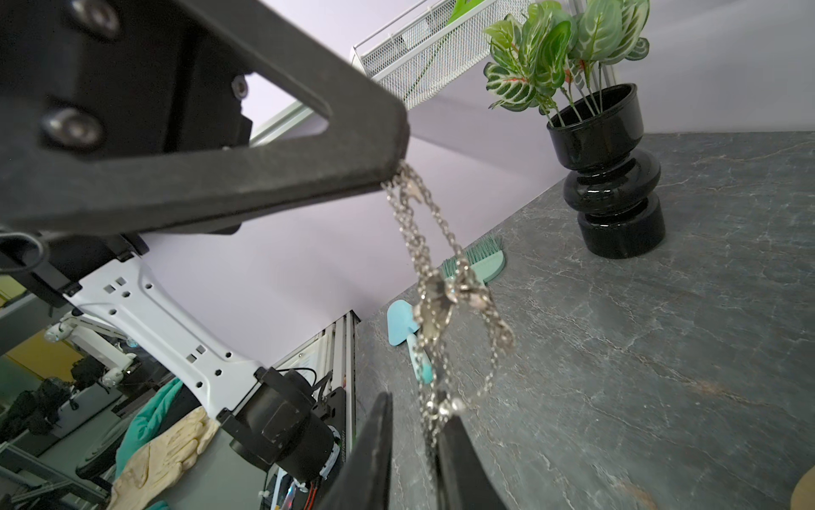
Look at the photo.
How much farther forward along the gripper's pointing direction is the blue scoop than the fingertips?
About 318 millimeters.
Gripper vs the plant at x=547, y=52 in the camera picture: move up or move down to point straight at it?
Up.
How far forward is the plant at x=547, y=52, measured from the fingertips along where the gripper points?
About 286 millimeters.
Relative to the gripper, how far over to the left or right is the plant at x=547, y=52?
140 millimeters right.
Should you shift left or right to be lined up with the blue scoop?
Left.
